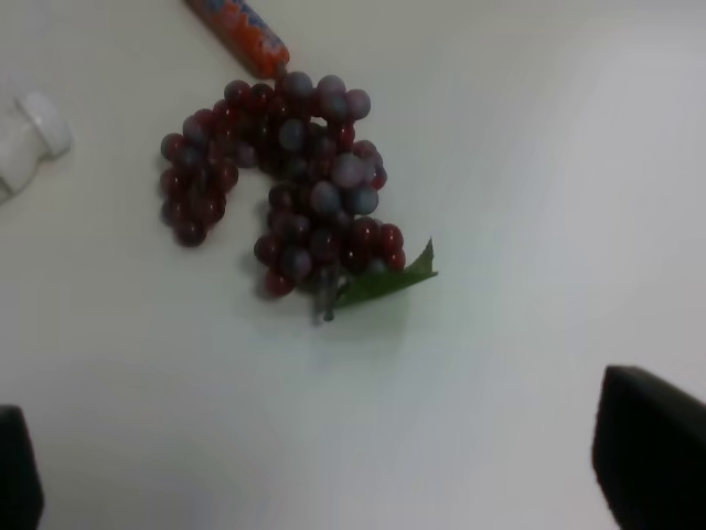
Input: Between the spot at (415, 515) and the spot at (268, 202), how much farther out is the latter (cm)?
Output: 6.0
Input: Which one is less deep in the scene, the spot at (314, 273) or the spot at (639, 140)?
Output: spot at (314, 273)
Input: Estimate how far from the lens the spot at (398, 445) is. In cm, please.
Output: 37.0
